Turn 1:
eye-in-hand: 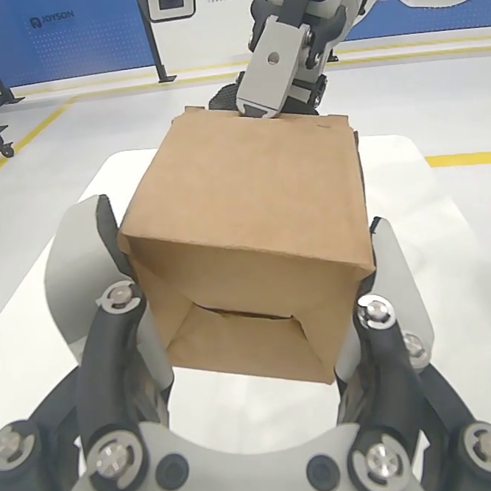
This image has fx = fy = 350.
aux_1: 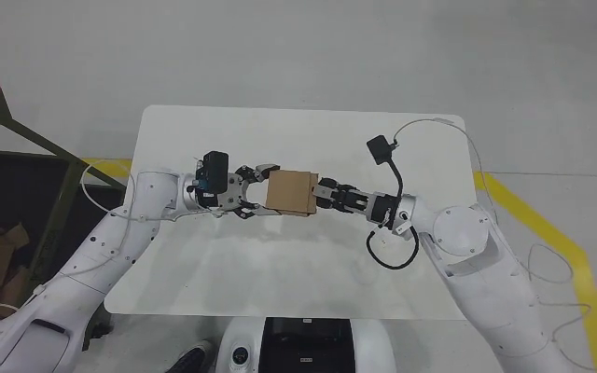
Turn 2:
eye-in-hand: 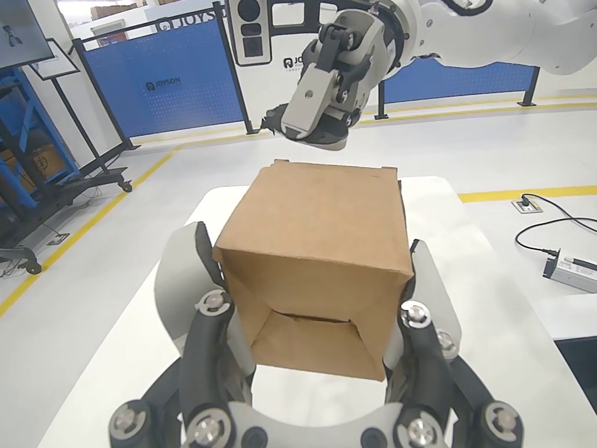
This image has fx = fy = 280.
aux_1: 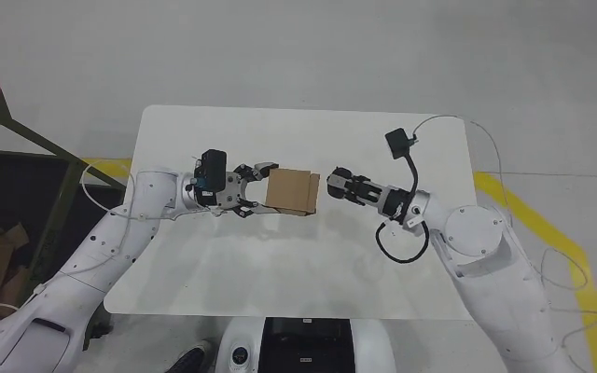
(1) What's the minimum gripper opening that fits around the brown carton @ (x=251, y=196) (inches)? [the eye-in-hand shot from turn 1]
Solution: Just about 3.1 in.
